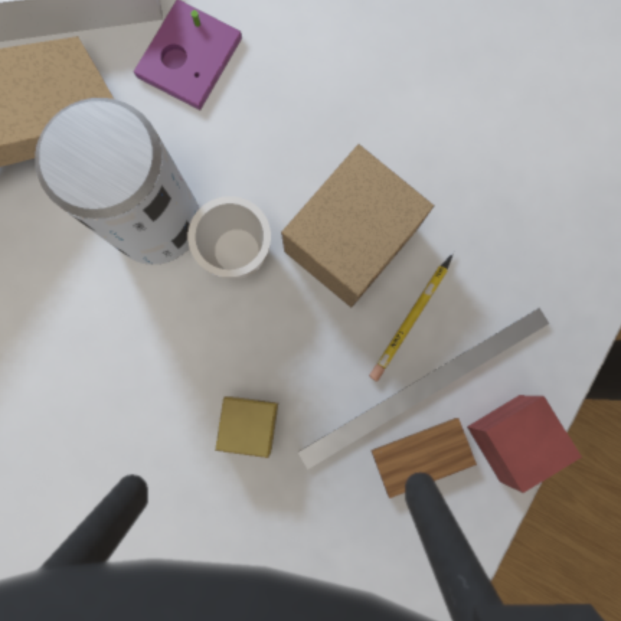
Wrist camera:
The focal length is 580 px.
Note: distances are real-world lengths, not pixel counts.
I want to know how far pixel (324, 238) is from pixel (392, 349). 0.097 metres.
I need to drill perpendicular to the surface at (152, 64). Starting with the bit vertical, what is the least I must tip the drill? 0°.
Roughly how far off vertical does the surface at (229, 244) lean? 90°.
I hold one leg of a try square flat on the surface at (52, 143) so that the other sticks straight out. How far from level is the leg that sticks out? 90°.
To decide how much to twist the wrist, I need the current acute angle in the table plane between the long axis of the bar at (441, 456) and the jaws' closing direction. 20°.
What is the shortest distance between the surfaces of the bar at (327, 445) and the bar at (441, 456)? 0.012 metres.
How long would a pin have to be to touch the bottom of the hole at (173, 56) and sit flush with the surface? 0.007 metres.
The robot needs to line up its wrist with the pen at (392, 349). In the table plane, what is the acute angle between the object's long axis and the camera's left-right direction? 57°.
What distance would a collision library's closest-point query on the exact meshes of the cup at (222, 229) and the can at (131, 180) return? 0.004 metres.
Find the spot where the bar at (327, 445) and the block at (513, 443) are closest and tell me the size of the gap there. 0.032 metres.
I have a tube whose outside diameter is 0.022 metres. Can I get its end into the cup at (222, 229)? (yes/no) Yes.
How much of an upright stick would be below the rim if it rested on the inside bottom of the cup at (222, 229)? 0.040 metres.
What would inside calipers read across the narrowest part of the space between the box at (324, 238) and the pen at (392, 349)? 0.029 metres.
